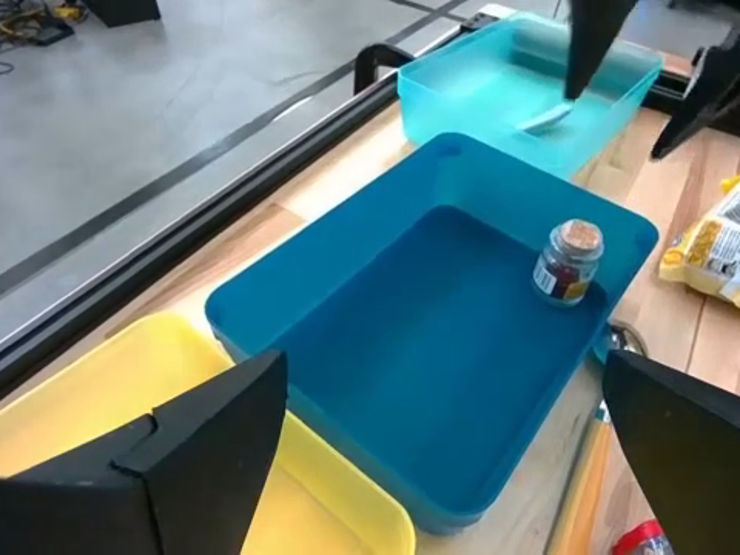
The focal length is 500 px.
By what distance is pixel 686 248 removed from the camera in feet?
1.23

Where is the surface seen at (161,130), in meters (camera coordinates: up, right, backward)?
(0.627, -0.885, -2.191)

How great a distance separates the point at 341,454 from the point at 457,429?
95mm

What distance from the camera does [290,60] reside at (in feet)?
8.70

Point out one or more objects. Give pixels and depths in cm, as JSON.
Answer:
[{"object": "small cork-topped jar", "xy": [569, 262], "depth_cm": 33.8}, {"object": "teal bin", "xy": [532, 85], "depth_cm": 60.3}, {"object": "blue bin", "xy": [417, 332], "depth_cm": 35.4}]

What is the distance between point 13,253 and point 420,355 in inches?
71.17

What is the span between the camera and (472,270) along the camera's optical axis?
0.39m

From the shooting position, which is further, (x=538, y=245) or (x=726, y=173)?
(x=726, y=173)

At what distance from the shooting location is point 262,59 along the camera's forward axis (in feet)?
8.73

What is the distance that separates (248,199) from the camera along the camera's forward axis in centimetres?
43.6

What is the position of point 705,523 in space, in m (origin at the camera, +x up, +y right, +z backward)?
(-0.038, 0.052, -0.073)

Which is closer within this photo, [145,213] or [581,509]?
[581,509]

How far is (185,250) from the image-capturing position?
0.40 metres

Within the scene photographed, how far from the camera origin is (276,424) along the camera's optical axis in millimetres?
100

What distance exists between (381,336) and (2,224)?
1.93 m

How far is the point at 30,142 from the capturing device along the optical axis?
2.13m

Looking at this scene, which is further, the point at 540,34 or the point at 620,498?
the point at 540,34

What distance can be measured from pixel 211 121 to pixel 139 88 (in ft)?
1.60
